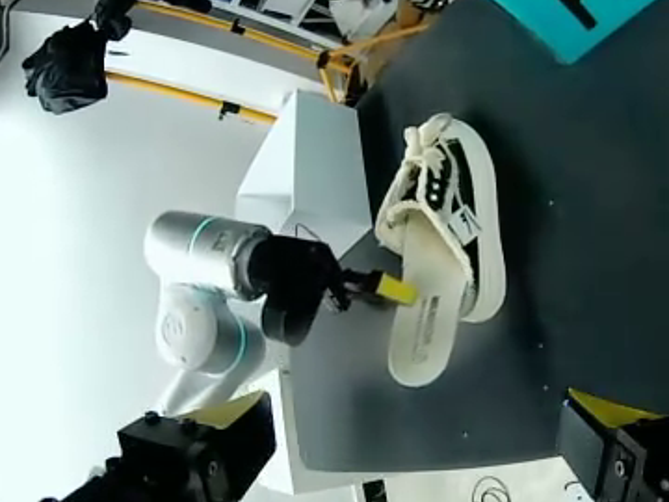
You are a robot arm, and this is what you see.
Between the spot at pixel 93,363 and the spot at pixel 233,23, the object deeper in the scene is the spot at pixel 233,23.
Relative to the camera, the spot at pixel 283,93 sits at a depth of 237 centimeters.
Between the spot at pixel 417,484 and the spot at pixel 116,47, the one that lies farther from the camera is the spot at pixel 116,47.
From the viewpoint of this photo, the spot at pixel 396,142 is 63 centimeters away.
